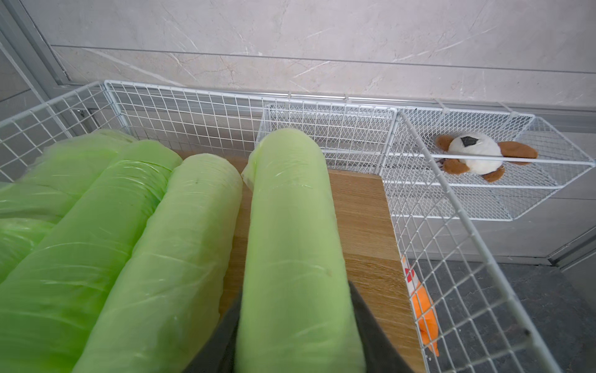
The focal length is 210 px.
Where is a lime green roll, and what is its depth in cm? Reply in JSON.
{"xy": [158, 319], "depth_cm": 8.4}
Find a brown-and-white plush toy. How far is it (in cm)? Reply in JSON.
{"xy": [470, 144], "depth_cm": 29.2}
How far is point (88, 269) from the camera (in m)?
0.10
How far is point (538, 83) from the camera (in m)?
0.33
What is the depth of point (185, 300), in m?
0.09
